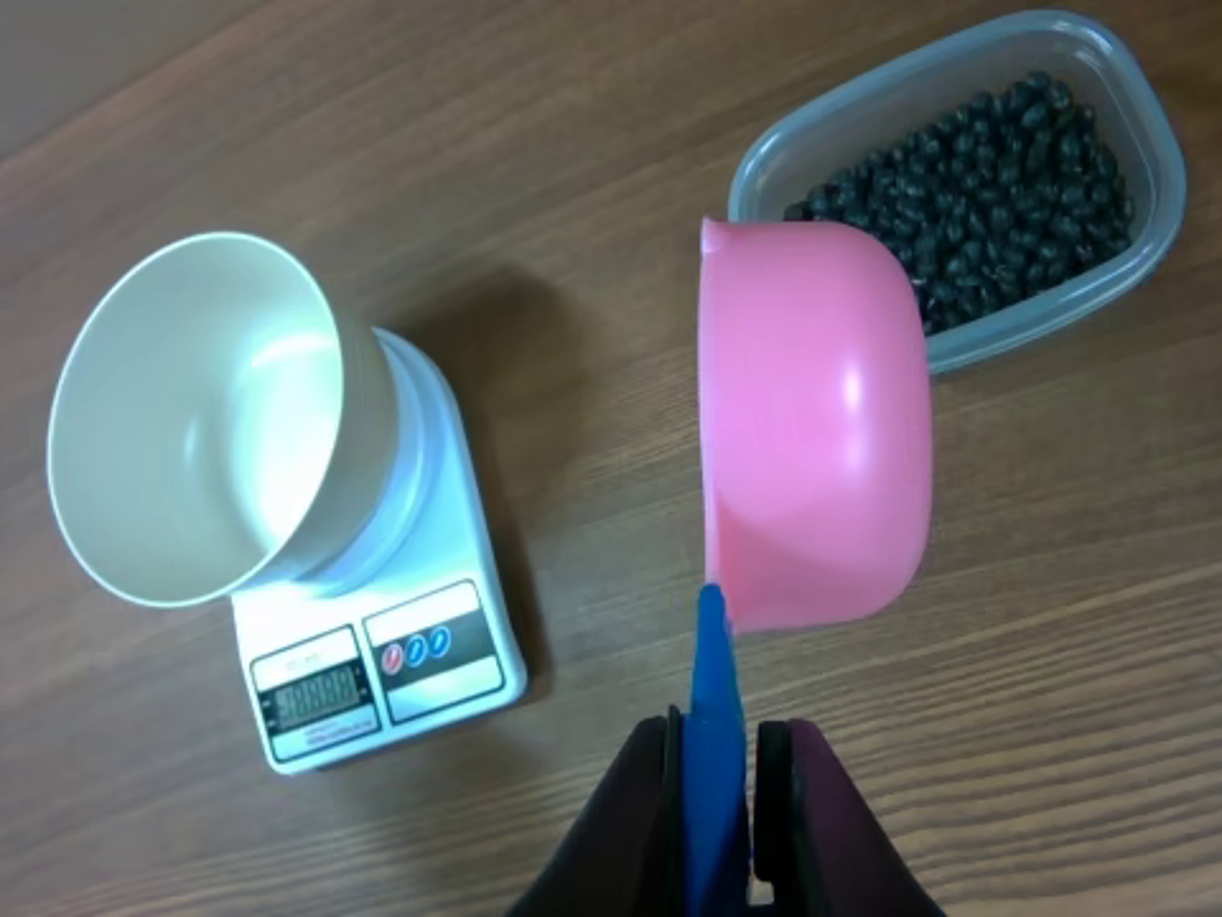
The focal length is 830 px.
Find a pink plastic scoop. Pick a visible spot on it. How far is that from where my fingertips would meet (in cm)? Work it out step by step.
Where the fingertips would meet: pixel (730, 760), depth ≈ 9.5 cm
Pink plastic scoop: pixel (818, 416), depth ≈ 11.3 cm
Forward = object depth − fingertip depth = 11.3 − 9.5 = 1.8 cm
Right of the fingertips ≈ 1.2 cm
Down from the fingertips ≈ -4.0 cm
Total distance = √(forward² + right² + down²) = √(1.8² + 1.2² + (-4.0)²) = 4.5 cm
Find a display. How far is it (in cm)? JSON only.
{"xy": [319, 696], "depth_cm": 41.6}
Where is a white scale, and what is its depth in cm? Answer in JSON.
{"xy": [375, 640], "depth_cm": 40.9}
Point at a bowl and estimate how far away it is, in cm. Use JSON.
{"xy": [889, 100], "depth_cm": 33.0}
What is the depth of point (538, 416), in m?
0.426
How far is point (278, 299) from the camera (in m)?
0.408
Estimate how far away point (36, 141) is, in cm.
57.7
